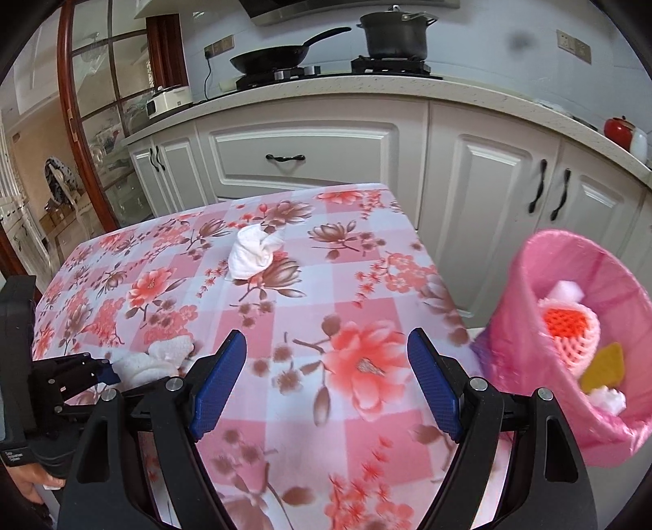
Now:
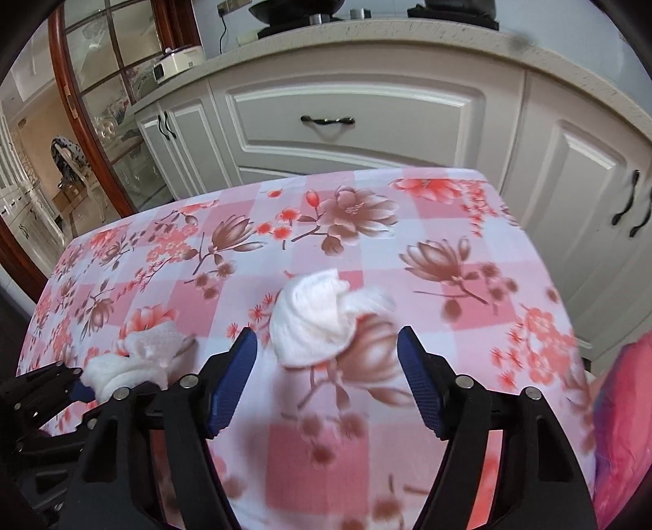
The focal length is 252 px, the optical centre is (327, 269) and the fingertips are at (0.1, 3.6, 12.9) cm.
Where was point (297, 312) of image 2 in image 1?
[240, 242]
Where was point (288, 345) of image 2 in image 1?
[236, 264]
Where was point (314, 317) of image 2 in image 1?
[247, 244]
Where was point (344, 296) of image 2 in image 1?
[264, 238]
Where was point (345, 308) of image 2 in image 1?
[264, 243]
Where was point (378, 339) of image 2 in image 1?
[286, 268]
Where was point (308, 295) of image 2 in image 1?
[245, 233]
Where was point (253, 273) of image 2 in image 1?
[223, 246]
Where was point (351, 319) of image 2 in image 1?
[269, 252]
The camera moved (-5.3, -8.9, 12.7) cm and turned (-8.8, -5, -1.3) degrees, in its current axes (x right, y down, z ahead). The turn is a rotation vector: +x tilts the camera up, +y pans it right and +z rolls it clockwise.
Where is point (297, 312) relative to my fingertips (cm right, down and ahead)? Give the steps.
Match in image 1: (240, 242)
Lens distortion: small
Without the rotation = (240, 242) rotated by (8.8, 5, 1.3) degrees = (263, 201)
Disparity in y = 201 - 312 = -111 px
Pixels from centre = 201 - 269 = -68 px
Depth = (focal length * move down - pixels from centre * move ahead) / disparity = (252 * (-8.9) - (-68) * 12.7) / (-111) = (-2242.8 - (-863.6)) / (-111) = -1379.2 / (-111) = 12.4 cm
Right of the camera = (x - centre x) * depth / focal length = (297 - 327) * 12.4 / 252 = -1.5 cm
Down from the camera = (y - centre y) * depth / focal length = (312 - 269) * 12.4 / 252 = 2.1 cm
From the fingertips = (right, down, depth) - fingertips = (-1.5, 2.1, 12.4) - (0.1, 3.6, 12.9) = (-1.6, -1.5, -0.5) cm
Would closing now pinch that exact spot? maybe
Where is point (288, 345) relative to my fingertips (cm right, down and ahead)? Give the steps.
Match in image 1: (236, 264)
Lens distortion: small
Without the rotation = (236, 264) rotated by (8.8, 5, 1.3) degrees = (260, 224)
Disparity in y = 224 - 345 = -121 px
Pixels from centre = 224 - 269 = -45 px
Depth = (focal length * move down - pixels from centre * move ahead) / disparity = (252 * (-8.9) - (-45) * 12.7) / (-121) = (-2242.8 - (-571.5)) / (-121) = -1671.3 / (-121) = 13.8 cm
Right of the camera: about -2.3 cm
Down from the camera: about 4.3 cm
From the fingertips = (right, down, depth) - fingertips = (-2.3, 4.3, 13.8) - (0.1, 3.6, 12.9) = (-2.4, 0.7, 0.9) cm
Would closing now pinch that exact spot? maybe
